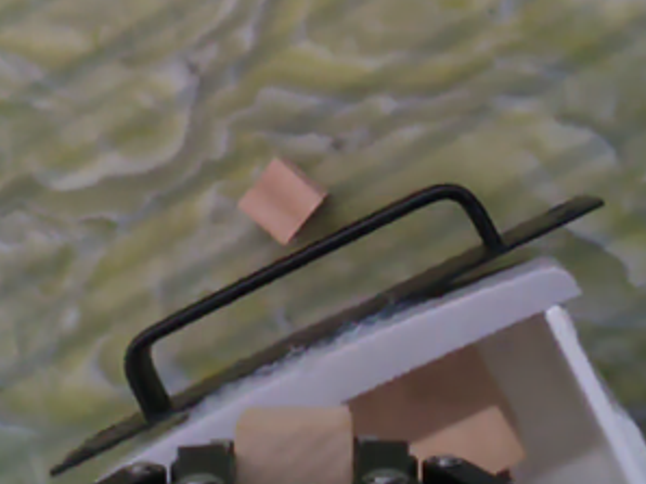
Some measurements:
narrower than 1.8 cm, the block at (285,198)? Yes or no?
no
How far does the camera sit from the black bar handle at (144,380)?
33.8 cm
Camera-to-block at (285,198) range?
45.7 cm
